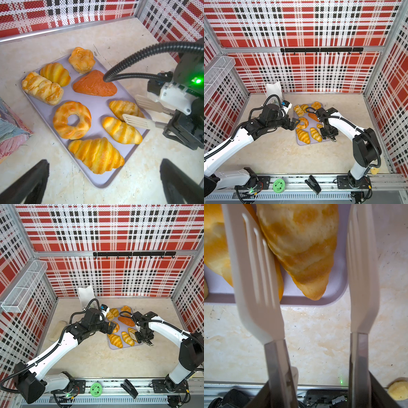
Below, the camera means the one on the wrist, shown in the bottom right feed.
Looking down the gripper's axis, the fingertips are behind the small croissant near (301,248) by 3.8 centimeters.
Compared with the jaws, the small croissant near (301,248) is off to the left.
